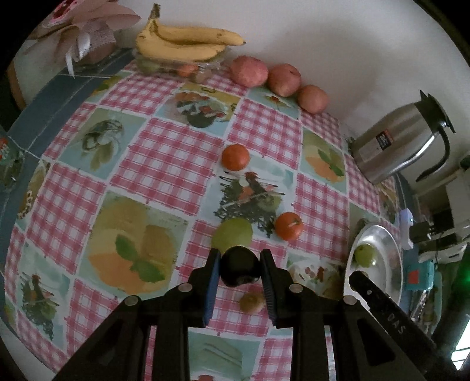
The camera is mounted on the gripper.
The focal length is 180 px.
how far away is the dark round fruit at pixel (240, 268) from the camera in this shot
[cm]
I'd say 10.3 cm.

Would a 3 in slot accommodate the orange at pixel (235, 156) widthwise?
Yes

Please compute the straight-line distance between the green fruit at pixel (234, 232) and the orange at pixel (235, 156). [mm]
Around 95 mm.

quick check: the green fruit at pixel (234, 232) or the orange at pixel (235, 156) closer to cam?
I'd say the green fruit.

